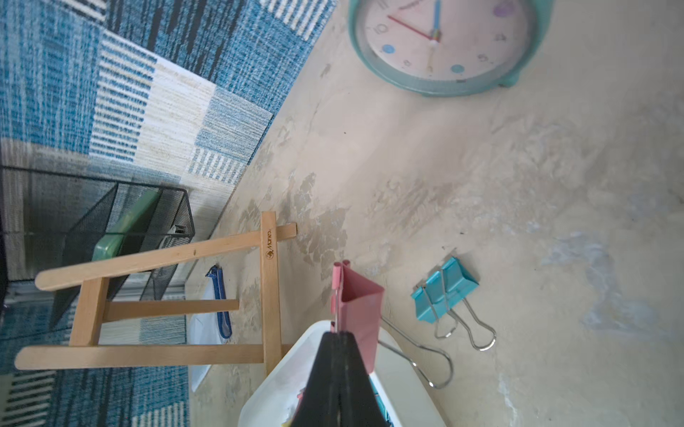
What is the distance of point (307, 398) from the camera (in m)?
0.064

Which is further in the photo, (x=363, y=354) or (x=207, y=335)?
(x=207, y=335)

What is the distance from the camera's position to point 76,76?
35.2cm

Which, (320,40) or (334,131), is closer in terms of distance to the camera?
(334,131)

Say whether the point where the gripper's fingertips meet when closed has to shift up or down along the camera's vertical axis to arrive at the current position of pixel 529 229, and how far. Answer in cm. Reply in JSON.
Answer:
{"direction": "up", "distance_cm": 3.9}

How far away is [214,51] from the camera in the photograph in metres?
0.391

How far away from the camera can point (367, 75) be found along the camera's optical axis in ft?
1.009

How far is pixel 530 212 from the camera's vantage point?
170 millimetres

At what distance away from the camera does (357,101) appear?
0.312 m

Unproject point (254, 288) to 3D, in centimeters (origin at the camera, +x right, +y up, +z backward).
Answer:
(-15.3, -13.2, -44.0)

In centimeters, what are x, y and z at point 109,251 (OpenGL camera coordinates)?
(-37.5, -6.2, -39.3)

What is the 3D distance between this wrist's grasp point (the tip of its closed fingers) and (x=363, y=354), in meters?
0.016

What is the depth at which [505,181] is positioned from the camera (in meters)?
0.184

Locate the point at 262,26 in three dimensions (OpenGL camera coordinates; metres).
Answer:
(-0.123, 0.280, -0.389)

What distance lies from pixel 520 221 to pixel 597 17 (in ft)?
0.441

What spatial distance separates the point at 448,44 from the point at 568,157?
0.358 ft

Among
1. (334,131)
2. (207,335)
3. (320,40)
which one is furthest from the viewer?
(207,335)

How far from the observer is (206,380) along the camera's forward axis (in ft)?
1.773

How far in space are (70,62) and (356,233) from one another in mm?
463

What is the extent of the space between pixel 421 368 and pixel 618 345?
127 millimetres

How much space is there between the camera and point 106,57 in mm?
350

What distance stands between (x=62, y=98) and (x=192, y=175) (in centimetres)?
21.4

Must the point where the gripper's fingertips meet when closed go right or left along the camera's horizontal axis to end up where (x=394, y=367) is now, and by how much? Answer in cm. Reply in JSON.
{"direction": "right", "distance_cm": 4.5}

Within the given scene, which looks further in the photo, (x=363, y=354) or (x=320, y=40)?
(x=320, y=40)

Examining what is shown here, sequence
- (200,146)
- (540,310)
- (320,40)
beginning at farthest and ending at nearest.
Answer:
(200,146), (320,40), (540,310)

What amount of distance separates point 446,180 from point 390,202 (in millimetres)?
60

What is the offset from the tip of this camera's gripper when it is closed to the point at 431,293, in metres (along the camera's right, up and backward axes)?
(0.078, -0.013, -0.104)
